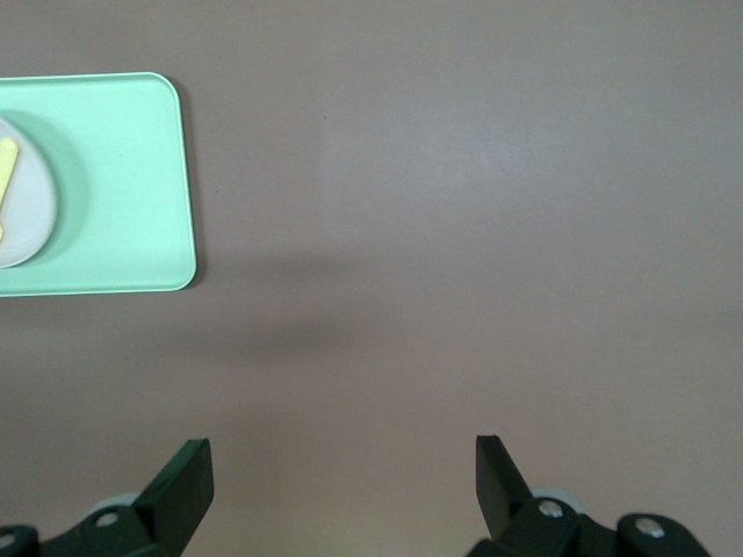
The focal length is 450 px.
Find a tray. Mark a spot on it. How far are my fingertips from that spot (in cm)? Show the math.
Where the fingertips would meet: at (344, 443), depth ≈ 16.4 cm
Tray: at (107, 132), depth ≈ 54.9 cm
Forward = object depth - fingertip depth = 54.9 - 16.4 = 38.5 cm
Right of the fingertips ≈ -31.9 cm
Down from the fingertips ≈ -24.2 cm
Total distance = sqrt(forward^2 + right^2 + down^2) = sqrt(38.5^2 + (-31.9)^2 + (-24.2)^2) = 55.5 cm
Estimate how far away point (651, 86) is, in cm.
52.8
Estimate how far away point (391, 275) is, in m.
0.575
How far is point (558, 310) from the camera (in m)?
0.578
